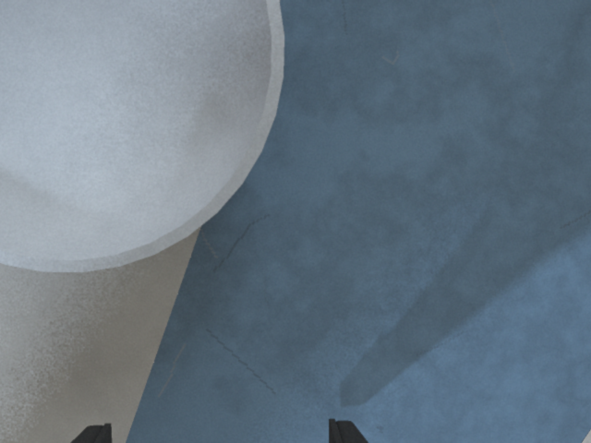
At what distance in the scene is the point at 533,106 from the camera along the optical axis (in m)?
0.160

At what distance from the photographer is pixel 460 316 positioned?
16.6cm

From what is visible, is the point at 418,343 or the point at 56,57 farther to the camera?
the point at 418,343

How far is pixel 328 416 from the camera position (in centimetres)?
16.6

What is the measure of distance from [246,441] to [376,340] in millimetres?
50

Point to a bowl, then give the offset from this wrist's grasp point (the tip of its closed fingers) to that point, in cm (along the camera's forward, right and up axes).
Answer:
(73, 120), offset (-0.8, -3.9, 8.7)

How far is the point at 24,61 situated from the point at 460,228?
13.0 centimetres

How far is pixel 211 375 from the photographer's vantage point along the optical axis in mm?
162

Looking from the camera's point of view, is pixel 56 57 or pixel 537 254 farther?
pixel 537 254

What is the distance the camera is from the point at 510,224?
0.537 ft

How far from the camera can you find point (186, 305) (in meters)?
0.159

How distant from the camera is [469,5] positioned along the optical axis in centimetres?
15.6

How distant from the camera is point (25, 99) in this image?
0.474 feet

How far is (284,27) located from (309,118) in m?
0.026

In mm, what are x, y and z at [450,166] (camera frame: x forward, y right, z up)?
(160, 44, 16)

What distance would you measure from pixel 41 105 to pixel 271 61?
0.216ft

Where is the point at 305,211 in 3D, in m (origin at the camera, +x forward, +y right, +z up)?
(0.158, 0.003, 0.003)
